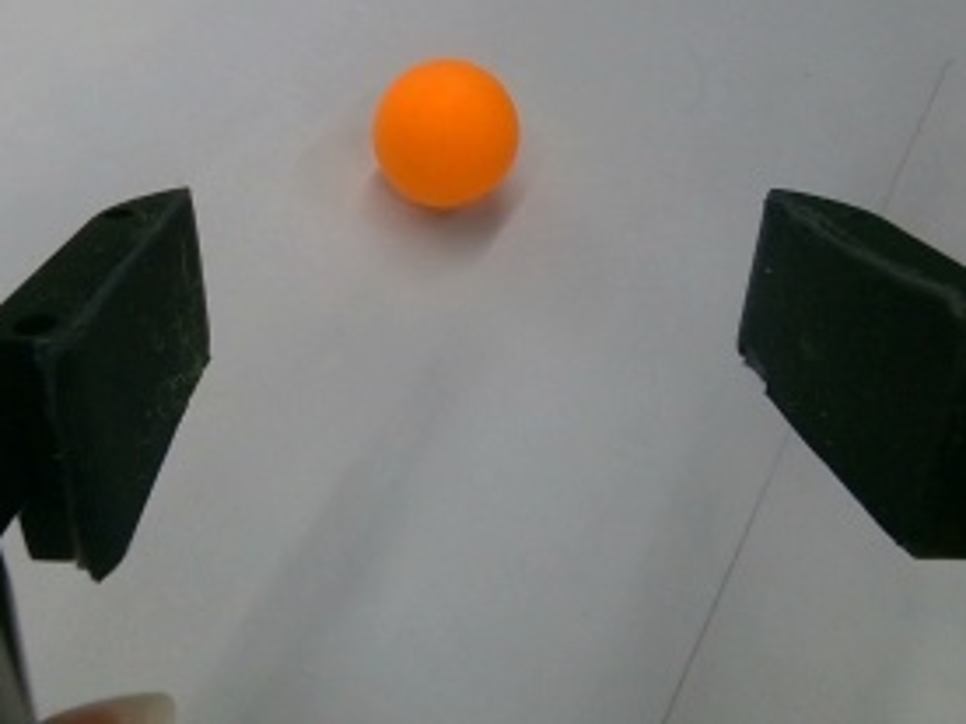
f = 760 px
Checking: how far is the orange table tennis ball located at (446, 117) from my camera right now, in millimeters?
192mm
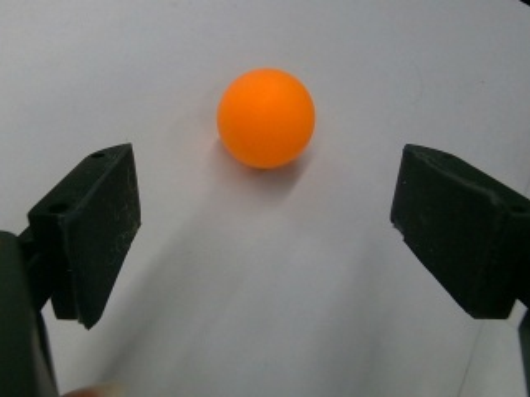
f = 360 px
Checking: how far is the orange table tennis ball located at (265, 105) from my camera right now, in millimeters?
131mm
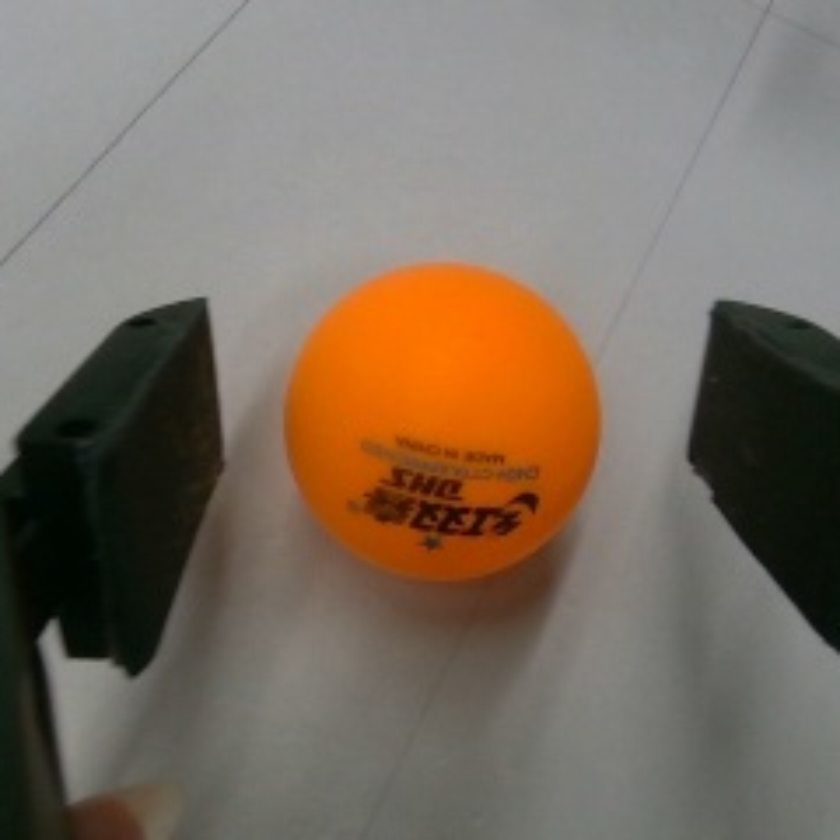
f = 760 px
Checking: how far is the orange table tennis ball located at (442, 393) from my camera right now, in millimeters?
81mm
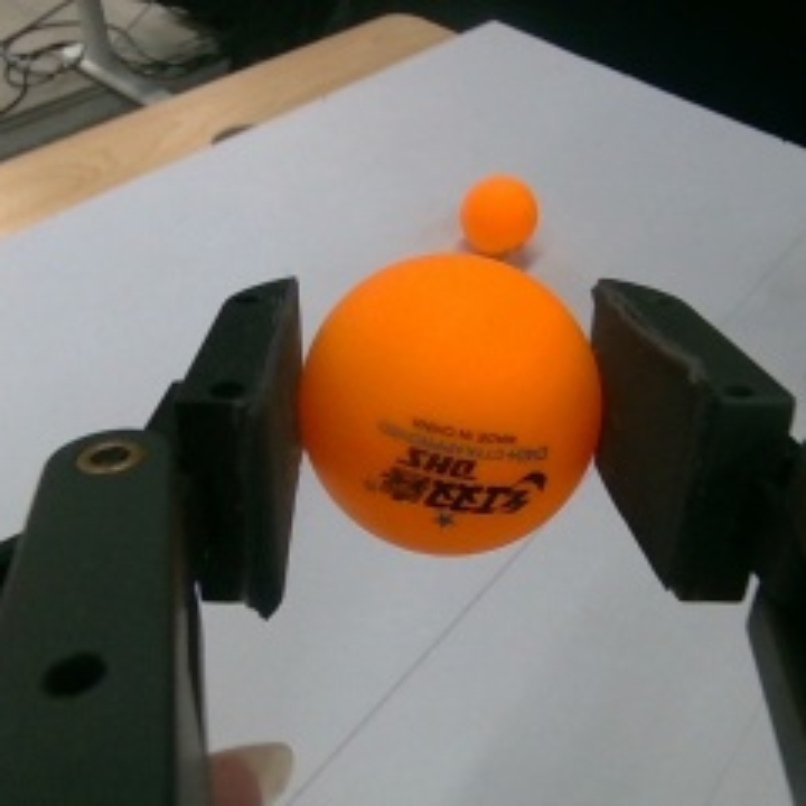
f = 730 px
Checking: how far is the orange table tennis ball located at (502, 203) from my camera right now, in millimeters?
362mm
